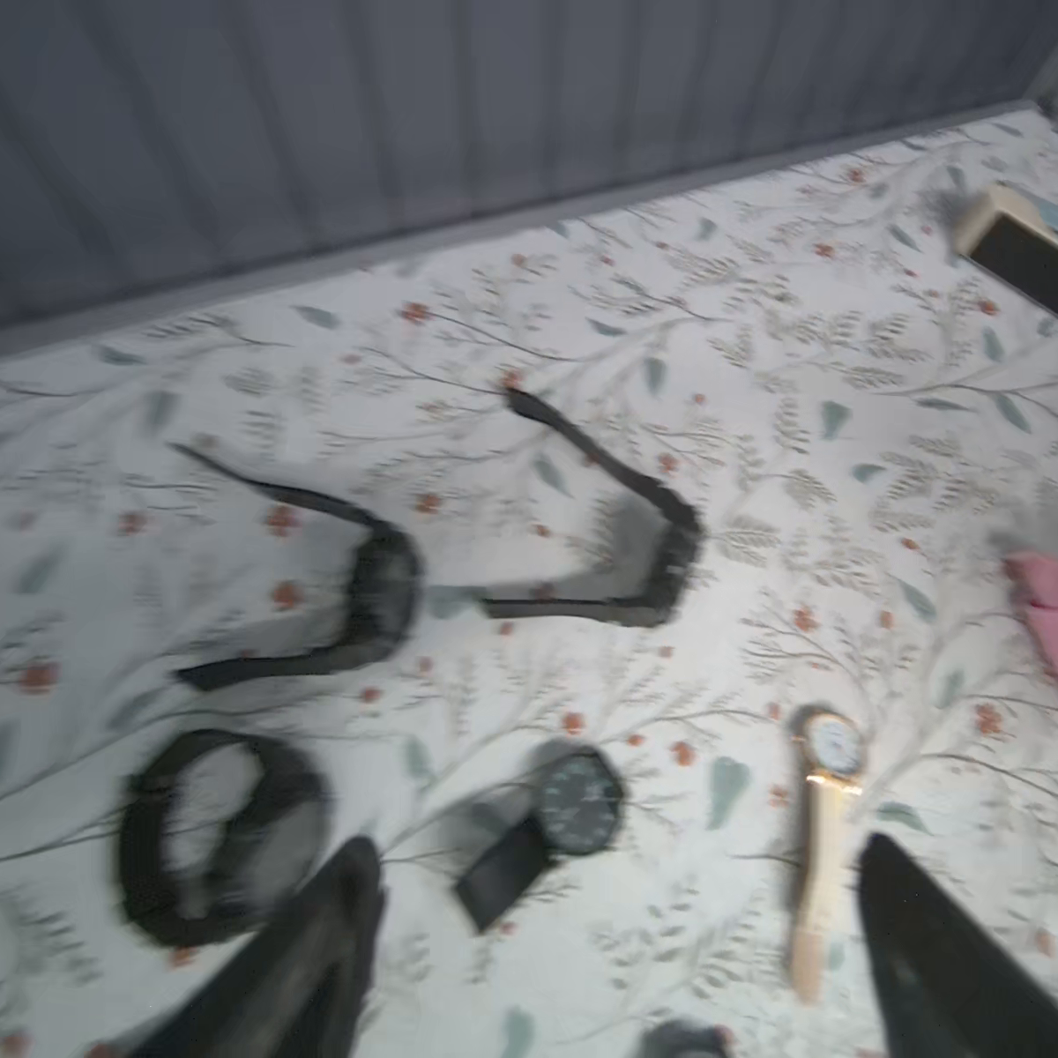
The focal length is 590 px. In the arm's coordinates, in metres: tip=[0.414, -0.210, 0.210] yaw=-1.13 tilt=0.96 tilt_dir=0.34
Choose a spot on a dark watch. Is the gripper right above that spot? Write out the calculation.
Dark watch: at (569, 824)
Spot straight below the gripper: (553, 862)
Gap right in the image ≈ 0.006 m
Gap up in the image ≈ 0.014 m
Image right, in the arm's axes = (cos(yaw), sin(yaw)) = (cos(-1.13), sin(-1.13)) = (0.427, -0.904)
Image up, in the arm's axes = (-sin(yaw), cos(yaw)) = (0.904, 0.427)
Move = gap right × image right + gap up × image up = 0.006 × (0.427, -0.904) + 0.014 × (0.904, 0.427) = (0.015, 0.001) m
New position = tip + move = (0.414, -0.210) + (0.015, 0.001) = (0.429, -0.209) m
Length of the move = √(0.015² + 0.001²) = 0.015 m
Lined up (within 0.02 m)? 0.015 < 0.02, so yes
